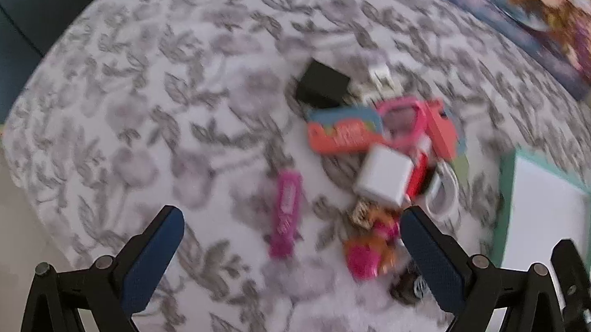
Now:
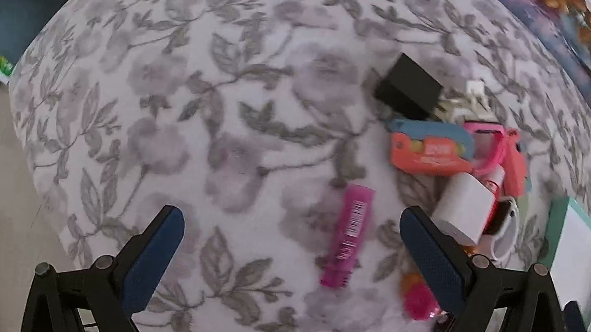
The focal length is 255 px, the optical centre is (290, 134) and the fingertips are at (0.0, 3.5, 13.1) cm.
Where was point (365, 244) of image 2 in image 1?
[303, 219]
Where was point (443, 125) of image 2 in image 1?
[352, 109]
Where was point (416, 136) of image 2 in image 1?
[327, 123]
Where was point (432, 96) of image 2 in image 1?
[341, 87]
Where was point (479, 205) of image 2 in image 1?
[395, 170]
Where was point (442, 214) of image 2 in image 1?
[359, 183]
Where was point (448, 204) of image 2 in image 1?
[364, 174]
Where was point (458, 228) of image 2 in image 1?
[377, 193]
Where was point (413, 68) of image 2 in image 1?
[322, 69]
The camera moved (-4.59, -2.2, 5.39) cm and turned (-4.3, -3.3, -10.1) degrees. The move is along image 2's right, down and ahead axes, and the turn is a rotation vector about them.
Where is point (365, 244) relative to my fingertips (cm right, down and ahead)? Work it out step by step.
Match in image 1: (303, 219)
Lens distortion: too large to triangulate
Depth ≈ 17.9 cm
Right of the camera ≈ 5.9 cm
Down from the camera ≈ 8.6 cm
Offset = (right, down, depth) - fingertips = (5.9, 8.6, 17.9) - (0.0, 3.5, 13.1) = (5.9, 5.1, 4.8) cm
If I closed now, would that point be between the fingertips? no
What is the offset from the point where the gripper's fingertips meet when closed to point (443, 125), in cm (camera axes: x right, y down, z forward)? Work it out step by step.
Match in image 1: (352, 109)
Lens distortion: too large to triangulate
Depth ≈ 17.5 cm
Right of the camera ≈ 12.1 cm
Down from the camera ≈ -0.7 cm
Offset = (right, down, depth) - fingertips = (12.1, -0.7, 17.5) - (0.0, 3.5, 13.1) = (12.1, -4.2, 4.4) cm
If I closed now, would that point be between the fingertips? no
